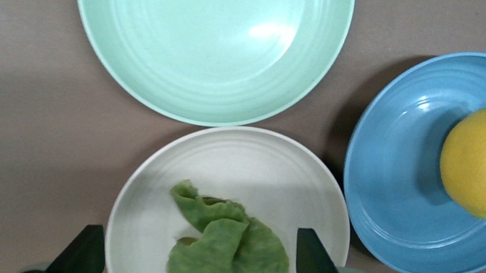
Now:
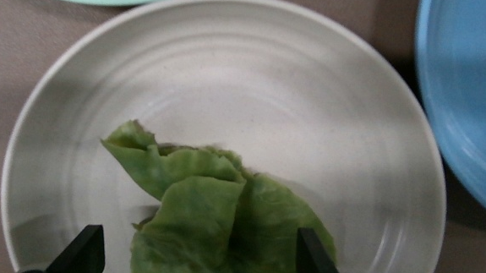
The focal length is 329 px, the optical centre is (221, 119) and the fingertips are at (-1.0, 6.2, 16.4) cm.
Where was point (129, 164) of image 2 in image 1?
[183, 206]
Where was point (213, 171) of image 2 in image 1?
[230, 215]
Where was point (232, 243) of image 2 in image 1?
[234, 256]
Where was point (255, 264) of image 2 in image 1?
[246, 270]
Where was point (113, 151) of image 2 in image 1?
[175, 198]
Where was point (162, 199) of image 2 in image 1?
[204, 230]
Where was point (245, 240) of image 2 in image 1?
[242, 255]
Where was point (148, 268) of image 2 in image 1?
[180, 268]
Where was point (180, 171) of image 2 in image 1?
[214, 214]
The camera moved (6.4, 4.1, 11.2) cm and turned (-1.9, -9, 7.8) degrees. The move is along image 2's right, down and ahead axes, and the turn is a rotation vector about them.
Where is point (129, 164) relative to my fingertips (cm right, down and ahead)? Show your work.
Match in image 1: (183, 206)
Lens distortion: small
Corrected for the turn = (183, 206) rotated by (1.9, 9, -7.8) degrees = (246, 195)
Disparity in x = 246 − 129 = 117 px
Pixels from centre = 246 − 221 = 25 px
Depth = (focal length × move right − pixels from centre × move ahead) ÷ disparity = (329 × 6.4 − 25 × 11.2) ÷ 117 = (2105.6 − 280) ÷ 117 = 1825.6 ÷ 117 = 15.6 cm
Right of the camera = (x − centre x) × depth ÷ focal length = (129 − 221) × 15.6 ÷ 329 = -4.4 cm
Down from the camera = (y − centre y) × depth ÷ focal length = (164 − 119) × 15.6 ÷ 329 = 2.1 cm
From the fingertips = (right, down, depth) − fingertips = (-4.4, 2.1, 15.6) − (-1.0, 6.2, 16.4) = (-3.4, -4.1, -0.8) cm
Is that point where the fingertips would close? no
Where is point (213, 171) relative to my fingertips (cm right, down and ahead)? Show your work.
Match in image 1: (230, 215)
Lens distortion: small
Corrected for the turn = (230, 215) rotated by (1.9, 9, -7.8) degrees = (294, 199)
Disparity in x = 294 − 213 = 81 px
Pixels from centre = 294 − 221 = 73 px
Depth = (focal length × move right − pixels from centre × move ahead) ÷ disparity = (329 × 6.4 − 73 × 11.2) ÷ 81 = (2105.6 − 817.6) ÷ 81 = 1288 ÷ 81 = 15.9 cm
Right of the camera = (x − centre x) × depth ÷ focal length = (213 − 221) × 15.9 ÷ 329 = -0.4 cm
Down from the camera = (y − centre y) × depth ÷ focal length = (171 − 119) × 15.9 ÷ 329 = 2.5 cm
From the fingertips = (right, down, depth) − fingertips = (-0.4, 2.5, 15.9) − (-1.0, 6.2, 16.4) = (0.6, -3.7, -0.5) cm
Is that point where the fingertips would close? no
